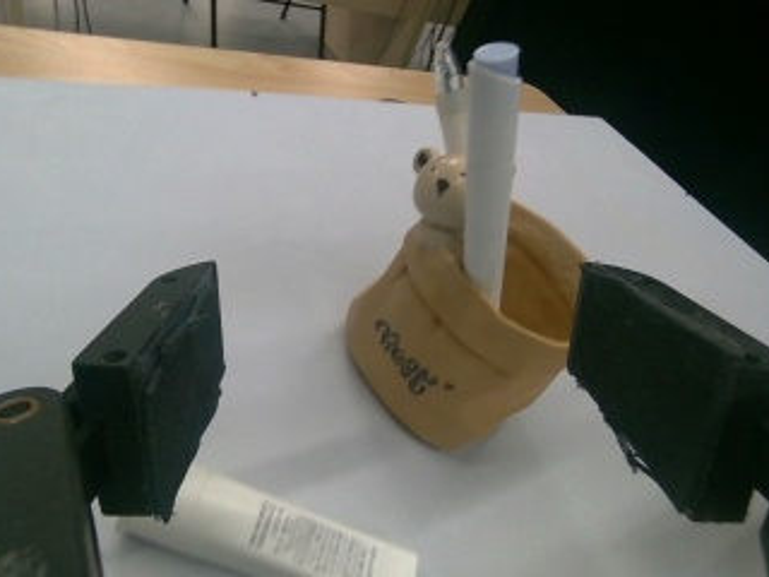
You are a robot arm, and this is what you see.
1. In the OpenGL convention, where the camera looks down the negative z axis, which object has a z value nearer to zero, the tan cup located at (457,361) or the pen located at (493,80)?
the pen
2. Someone says the tan cup located at (457,361) is farther from the camera than the pen located at (493,80). Are they right?
yes
3. Suppose a haze effect is added that grows stronger toward the top of the picture; which of the pen located at (493,80) or the tan cup located at (457,361) looks hazier?
the pen
